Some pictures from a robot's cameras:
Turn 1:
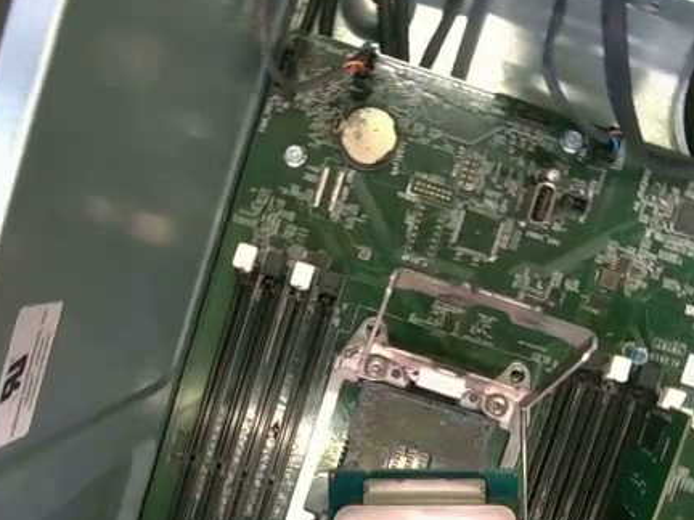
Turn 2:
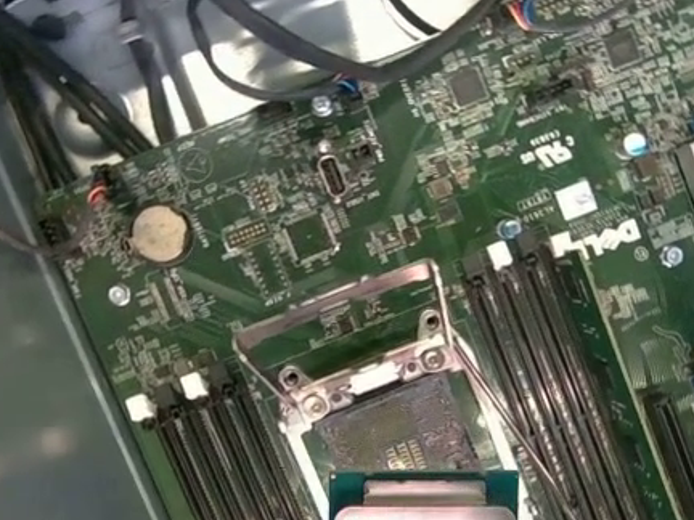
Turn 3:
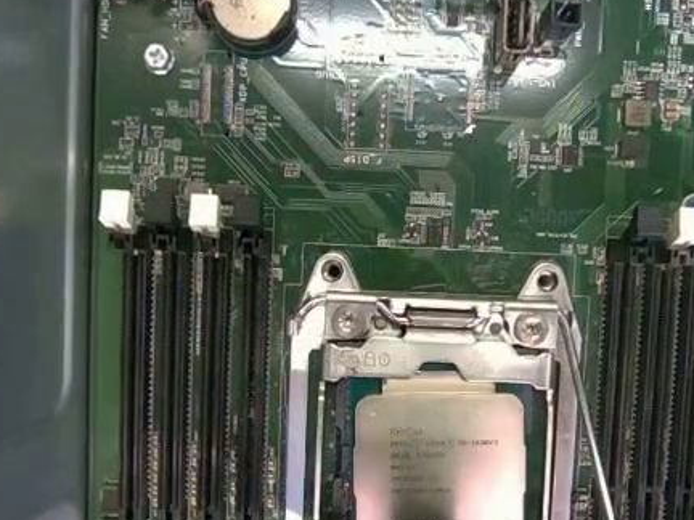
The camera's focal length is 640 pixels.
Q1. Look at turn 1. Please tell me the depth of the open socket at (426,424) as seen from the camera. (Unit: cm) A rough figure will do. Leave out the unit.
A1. 23

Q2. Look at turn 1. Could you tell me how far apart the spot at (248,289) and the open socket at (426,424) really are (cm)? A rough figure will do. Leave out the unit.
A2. 8

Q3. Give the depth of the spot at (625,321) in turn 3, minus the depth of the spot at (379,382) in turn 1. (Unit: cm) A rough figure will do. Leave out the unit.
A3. -7

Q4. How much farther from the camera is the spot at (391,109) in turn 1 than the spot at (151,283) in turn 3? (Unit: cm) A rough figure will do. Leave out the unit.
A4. 7

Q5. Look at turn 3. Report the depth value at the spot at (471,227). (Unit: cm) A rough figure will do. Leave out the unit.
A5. 17

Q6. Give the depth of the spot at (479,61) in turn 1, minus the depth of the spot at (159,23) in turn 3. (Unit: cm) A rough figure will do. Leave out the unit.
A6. 8

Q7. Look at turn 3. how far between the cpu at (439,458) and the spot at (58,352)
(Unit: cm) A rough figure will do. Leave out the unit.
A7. 10

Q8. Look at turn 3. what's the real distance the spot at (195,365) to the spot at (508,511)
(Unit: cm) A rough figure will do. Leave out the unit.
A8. 9

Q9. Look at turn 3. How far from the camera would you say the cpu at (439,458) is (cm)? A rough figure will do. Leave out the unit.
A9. 16

